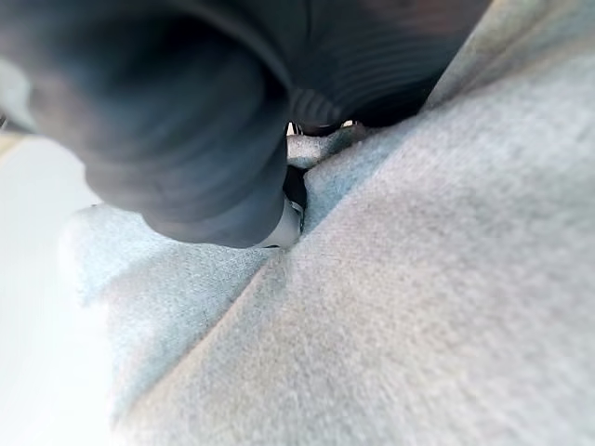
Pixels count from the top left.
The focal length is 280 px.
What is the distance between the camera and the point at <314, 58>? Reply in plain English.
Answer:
The depth of the point at <314, 58> is 2.8 inches.
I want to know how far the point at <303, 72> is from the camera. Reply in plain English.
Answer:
Seen from the camera, the point at <303, 72> lies at a depth of 3.0 inches.
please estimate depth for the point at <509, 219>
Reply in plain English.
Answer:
The estimated depth of the point at <509, 219> from the camera is 2.6 inches.
